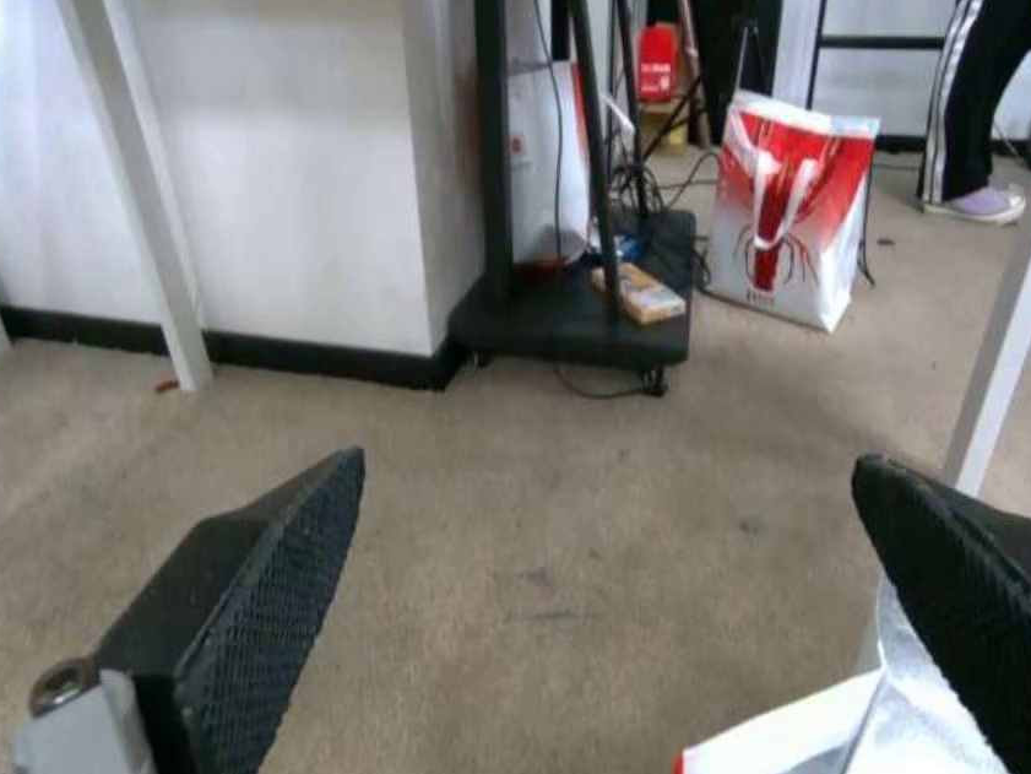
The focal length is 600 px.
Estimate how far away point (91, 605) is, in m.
0.687
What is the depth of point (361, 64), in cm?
85.1
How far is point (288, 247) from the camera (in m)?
0.992
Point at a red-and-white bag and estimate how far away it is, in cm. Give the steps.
Position in the image: (787, 220)
Edge pixels: (716, 200), (863, 223)
Span in pixels = √((863 - 716)² + (223 - 200)²) = 149 px
True span ≈ 28.4 cm
Depth = focal length × true span / span in pixels = 600 × 28.4 / 149 = 114.4 cm
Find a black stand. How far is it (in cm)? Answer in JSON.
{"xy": [547, 314], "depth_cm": 106.4}
